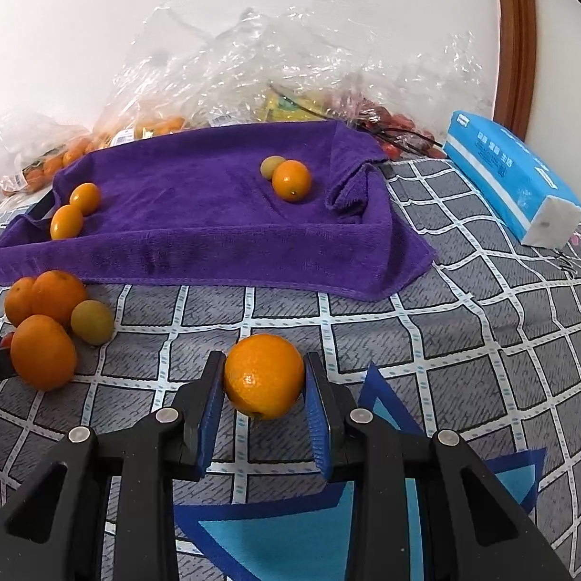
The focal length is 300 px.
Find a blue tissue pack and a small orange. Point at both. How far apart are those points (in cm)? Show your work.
Blue tissue pack: pixel (472, 136), depth ≈ 20.8 cm
Small orange: pixel (291, 179), depth ≈ 21.4 cm
Gap across the image ≈ 19.5 cm
Depth gap = 21.4 - 20.8 = 0.6 cm
Total distance = sqrt(gap across the image^2 + depth gap^2) = sqrt(19.5^2 + 0.6^2) = 19.5 cm
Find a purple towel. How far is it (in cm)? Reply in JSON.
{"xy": [188, 209], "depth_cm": 23.9}
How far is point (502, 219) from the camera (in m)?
0.19
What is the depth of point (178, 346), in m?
0.15
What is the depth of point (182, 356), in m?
0.15
